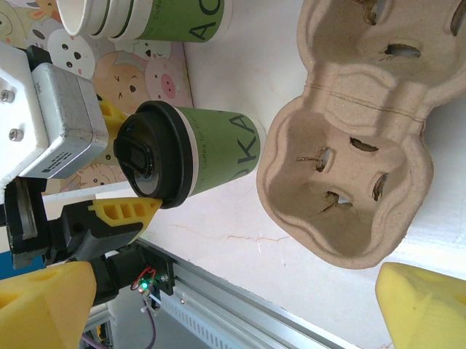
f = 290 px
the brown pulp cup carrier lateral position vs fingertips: 84 millimetres to the right.
